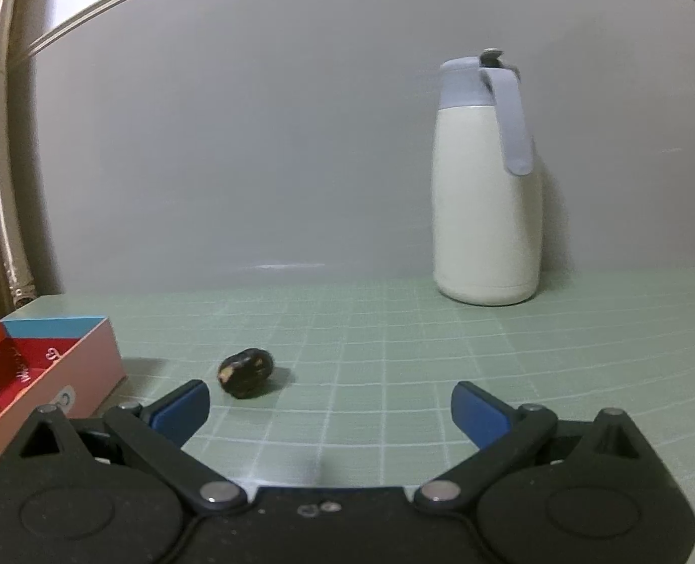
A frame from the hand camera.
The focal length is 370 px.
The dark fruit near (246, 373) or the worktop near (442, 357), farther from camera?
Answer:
The worktop.
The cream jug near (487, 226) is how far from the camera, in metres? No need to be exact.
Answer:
0.36 m.
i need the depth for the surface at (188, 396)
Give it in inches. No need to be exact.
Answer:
4 in.
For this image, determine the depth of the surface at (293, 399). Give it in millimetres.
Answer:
260 mm.
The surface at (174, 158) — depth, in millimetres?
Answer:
512 mm.
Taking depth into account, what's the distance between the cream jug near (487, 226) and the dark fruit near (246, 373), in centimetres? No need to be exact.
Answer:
26 cm.
